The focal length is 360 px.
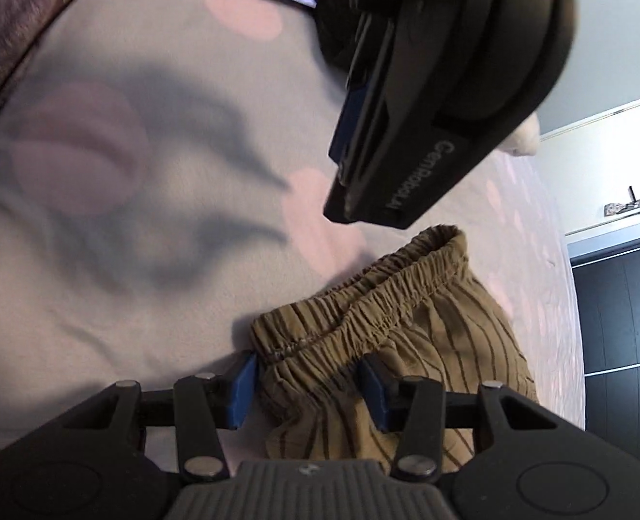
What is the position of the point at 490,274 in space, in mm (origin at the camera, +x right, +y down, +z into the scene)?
(197, 16, 386)

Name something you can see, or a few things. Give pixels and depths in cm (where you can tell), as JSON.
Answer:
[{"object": "gathered waistband", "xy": [366, 298]}, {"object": "shorts", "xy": [390, 331], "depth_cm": 15.8}]

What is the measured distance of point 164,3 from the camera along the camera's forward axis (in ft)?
0.54

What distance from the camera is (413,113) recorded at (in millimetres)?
68

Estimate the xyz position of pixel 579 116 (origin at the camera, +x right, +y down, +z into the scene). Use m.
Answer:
(1.857, -1.043, 1.953)

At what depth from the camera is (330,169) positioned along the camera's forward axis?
8.92 inches

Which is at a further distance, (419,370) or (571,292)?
(571,292)

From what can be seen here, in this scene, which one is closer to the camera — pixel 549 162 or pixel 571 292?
pixel 571 292

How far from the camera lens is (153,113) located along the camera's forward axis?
5.87 inches

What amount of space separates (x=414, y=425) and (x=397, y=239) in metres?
0.20

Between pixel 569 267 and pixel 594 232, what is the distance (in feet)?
3.69

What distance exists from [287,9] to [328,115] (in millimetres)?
113

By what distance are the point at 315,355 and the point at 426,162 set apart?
0.08m

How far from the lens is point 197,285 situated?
14.6 cm

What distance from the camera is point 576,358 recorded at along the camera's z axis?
930mm

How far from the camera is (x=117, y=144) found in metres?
0.13

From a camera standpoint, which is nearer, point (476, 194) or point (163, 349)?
point (163, 349)

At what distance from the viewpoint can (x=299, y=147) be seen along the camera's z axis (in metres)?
0.21
